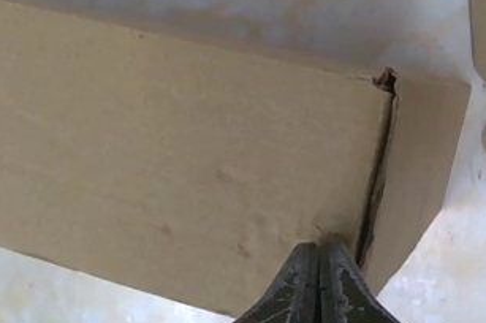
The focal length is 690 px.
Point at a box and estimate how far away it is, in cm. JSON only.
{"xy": [140, 151], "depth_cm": 15.9}
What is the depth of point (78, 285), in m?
0.38
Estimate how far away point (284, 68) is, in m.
0.15
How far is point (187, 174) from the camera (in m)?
0.16
